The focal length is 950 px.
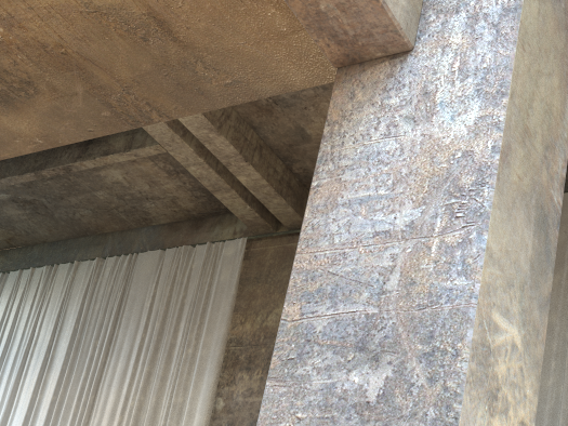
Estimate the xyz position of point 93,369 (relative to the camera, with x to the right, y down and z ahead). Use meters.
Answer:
(-3.35, 2.71, 16.65)

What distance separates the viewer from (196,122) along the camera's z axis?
14104mm

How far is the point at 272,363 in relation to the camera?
3.16 metres

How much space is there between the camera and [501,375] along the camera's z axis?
2.97 meters

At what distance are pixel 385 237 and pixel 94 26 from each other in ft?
7.15

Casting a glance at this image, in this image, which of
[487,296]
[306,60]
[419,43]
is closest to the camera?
[487,296]

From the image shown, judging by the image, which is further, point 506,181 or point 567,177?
point 567,177

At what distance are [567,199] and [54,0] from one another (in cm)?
993

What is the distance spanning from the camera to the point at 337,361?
3018mm

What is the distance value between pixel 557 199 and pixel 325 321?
1072mm

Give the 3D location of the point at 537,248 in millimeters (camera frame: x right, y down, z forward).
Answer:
(889, 119, 3353)

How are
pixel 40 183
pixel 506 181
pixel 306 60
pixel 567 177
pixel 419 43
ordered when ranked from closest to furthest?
pixel 506 181
pixel 419 43
pixel 306 60
pixel 567 177
pixel 40 183

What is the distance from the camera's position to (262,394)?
1452 centimetres

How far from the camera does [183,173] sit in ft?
53.8

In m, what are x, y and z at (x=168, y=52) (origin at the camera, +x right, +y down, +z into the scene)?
(-0.54, -0.74, 4.79)

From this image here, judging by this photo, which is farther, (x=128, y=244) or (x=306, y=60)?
(x=128, y=244)

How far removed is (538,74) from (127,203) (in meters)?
14.6

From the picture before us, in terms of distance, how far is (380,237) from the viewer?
3.21m

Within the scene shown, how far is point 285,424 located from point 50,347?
15440 millimetres

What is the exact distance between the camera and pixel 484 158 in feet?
10.3

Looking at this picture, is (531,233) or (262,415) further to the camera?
(531,233)

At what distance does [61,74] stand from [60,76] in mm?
23

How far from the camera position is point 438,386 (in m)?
2.76
